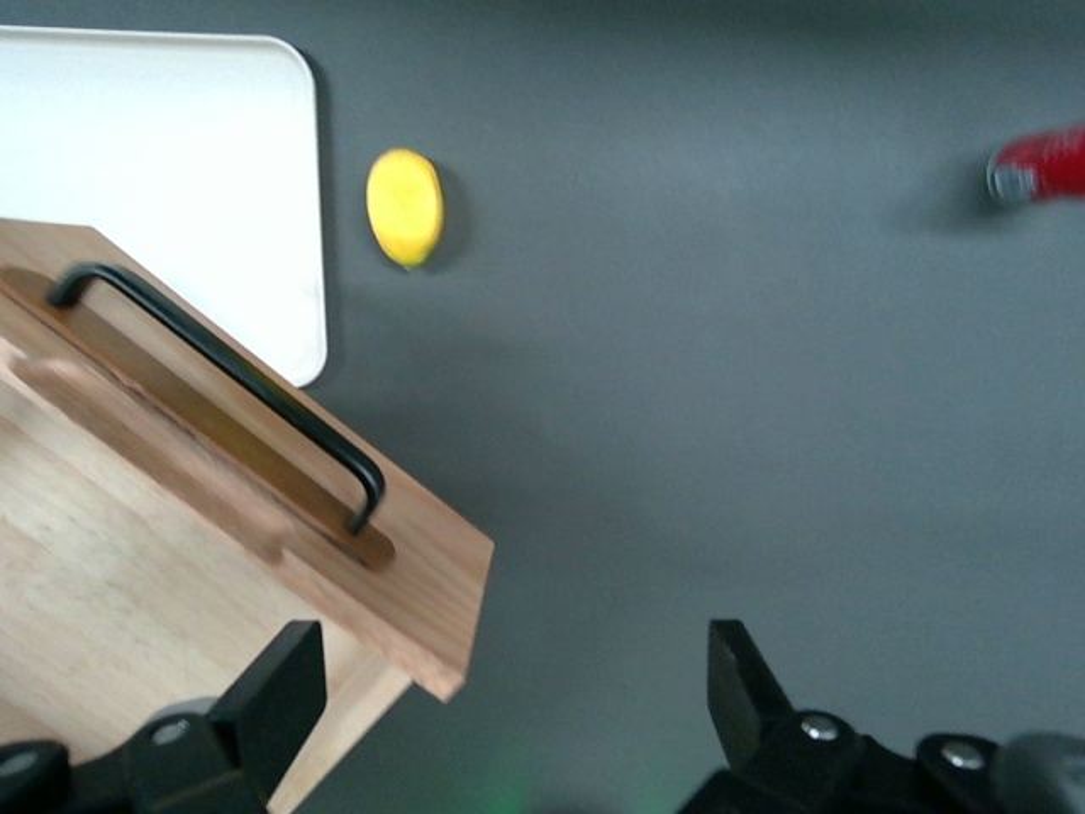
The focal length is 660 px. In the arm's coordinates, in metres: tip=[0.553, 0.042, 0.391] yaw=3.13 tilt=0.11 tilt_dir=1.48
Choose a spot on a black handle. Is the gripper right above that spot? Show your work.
Black handle: pixel (129, 284)
Spot straight below the gripper: (544, 358)
Offset right in the picture ~ -0.136 m
Offset up in the picture ~ 0.080 m
Picture right, in the arm's axes = (cos(yaw), sin(yaw)) = (cos(3.13), sin(3.13)) = (-1.000, 0.012)
Picture up, in the arm's axes = (-sin(yaw), cos(yaw)) = (-0.012, -1.000)
Move = offset right * picture right + offset up * picture up = -0.136 * (-1.000, 0.012) + 0.080 * (-0.012, -1.000) = (0.135, -0.082) m
Target = tip + move = (0.553, 0.042) + (0.135, -0.082) = (0.688, -0.040) m
Distance to move = sqrt(0.135**2 + (-0.082)**2) = 0.158 m
Lined up (within 0.02 m)? 0.158 >= 0.02, so no
